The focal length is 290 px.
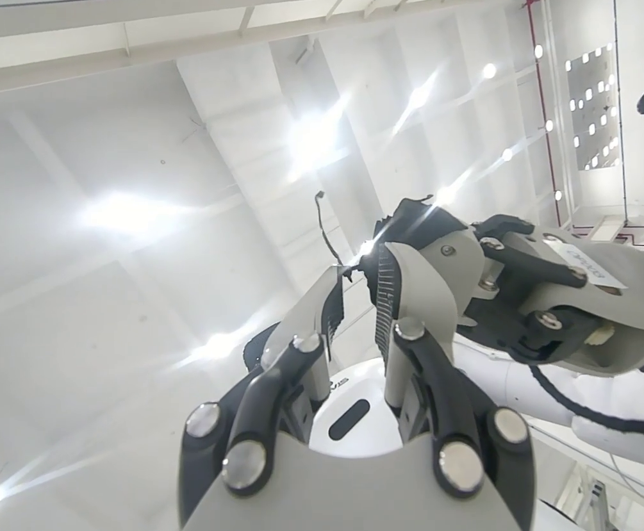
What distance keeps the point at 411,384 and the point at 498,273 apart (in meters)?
0.088

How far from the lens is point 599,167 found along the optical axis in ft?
15.299

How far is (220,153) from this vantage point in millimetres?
2408

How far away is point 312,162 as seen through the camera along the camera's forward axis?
2.758m

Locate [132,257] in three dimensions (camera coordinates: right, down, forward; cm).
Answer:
(-138.0, -6.4, 232.9)

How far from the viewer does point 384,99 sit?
3075 millimetres

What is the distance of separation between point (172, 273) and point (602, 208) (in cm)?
701.3

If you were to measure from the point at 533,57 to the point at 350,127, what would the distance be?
366.2 centimetres

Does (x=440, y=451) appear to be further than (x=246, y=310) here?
No

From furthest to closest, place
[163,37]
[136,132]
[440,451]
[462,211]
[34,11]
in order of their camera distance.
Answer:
[462,211], [136,132], [163,37], [34,11], [440,451]

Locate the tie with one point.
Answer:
[330,248]

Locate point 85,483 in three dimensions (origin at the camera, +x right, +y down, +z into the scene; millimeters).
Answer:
(-1668, 1571, 2308)

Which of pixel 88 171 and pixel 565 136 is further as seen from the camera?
pixel 565 136

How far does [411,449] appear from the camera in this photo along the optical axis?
6.4 cm

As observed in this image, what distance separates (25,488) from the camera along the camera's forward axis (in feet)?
6.984

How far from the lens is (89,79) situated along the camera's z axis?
2.160 metres

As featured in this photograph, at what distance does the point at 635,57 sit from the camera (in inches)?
137.80

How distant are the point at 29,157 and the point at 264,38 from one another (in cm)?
178.1
